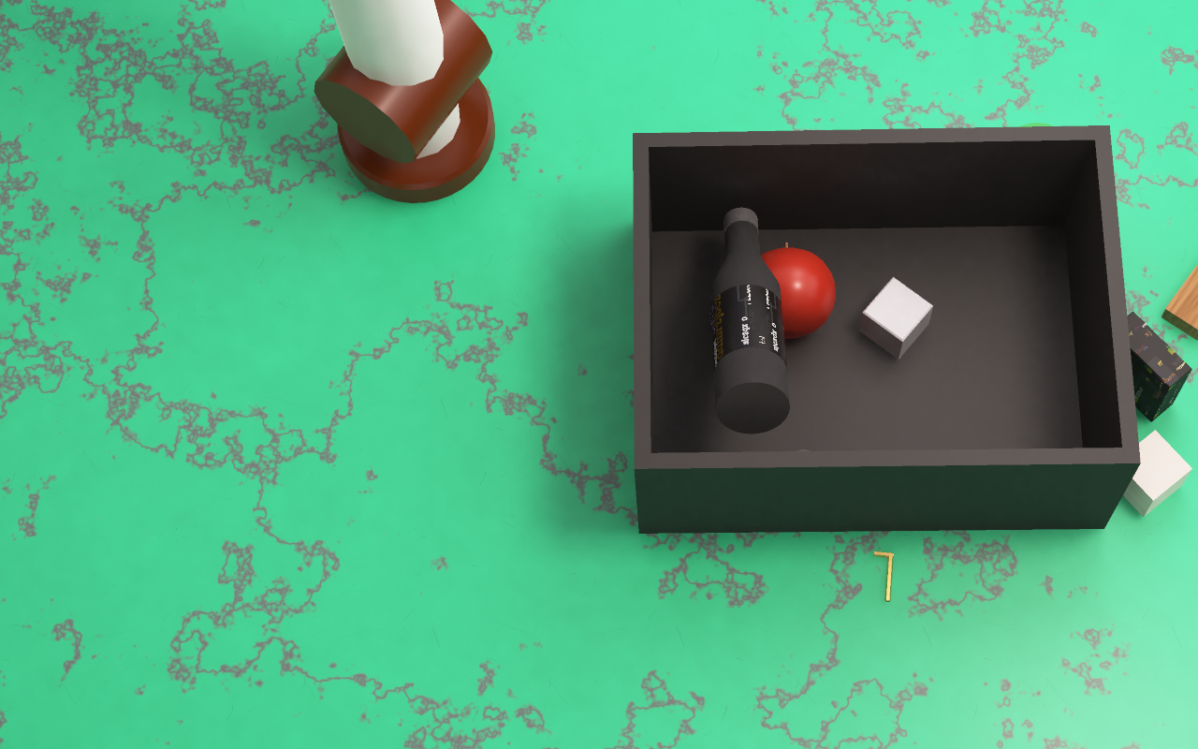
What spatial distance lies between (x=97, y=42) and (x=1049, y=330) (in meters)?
0.934

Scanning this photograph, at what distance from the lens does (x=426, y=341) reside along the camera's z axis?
2034 millimetres

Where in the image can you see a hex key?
(888, 572)

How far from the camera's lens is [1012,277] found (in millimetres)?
2031

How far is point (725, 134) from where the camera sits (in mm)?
1908

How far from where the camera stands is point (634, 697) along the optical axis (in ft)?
6.255

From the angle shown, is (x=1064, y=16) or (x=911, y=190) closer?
(x=911, y=190)

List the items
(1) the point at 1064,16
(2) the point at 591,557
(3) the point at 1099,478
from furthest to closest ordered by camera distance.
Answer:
(1) the point at 1064,16 > (2) the point at 591,557 > (3) the point at 1099,478

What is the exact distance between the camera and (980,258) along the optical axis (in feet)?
6.691

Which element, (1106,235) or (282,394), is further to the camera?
(282,394)

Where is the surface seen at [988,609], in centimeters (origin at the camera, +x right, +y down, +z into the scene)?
(33.1, 19.9, 192.3)

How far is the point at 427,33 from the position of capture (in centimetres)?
190.1

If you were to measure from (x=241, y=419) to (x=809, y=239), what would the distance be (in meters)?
0.535

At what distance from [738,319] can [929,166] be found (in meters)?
0.228

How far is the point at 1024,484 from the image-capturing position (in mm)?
1836

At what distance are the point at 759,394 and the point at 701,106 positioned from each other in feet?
1.298

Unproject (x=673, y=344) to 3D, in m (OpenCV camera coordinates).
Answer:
(0.066, -0.027, 2.020)

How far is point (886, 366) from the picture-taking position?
2005 mm
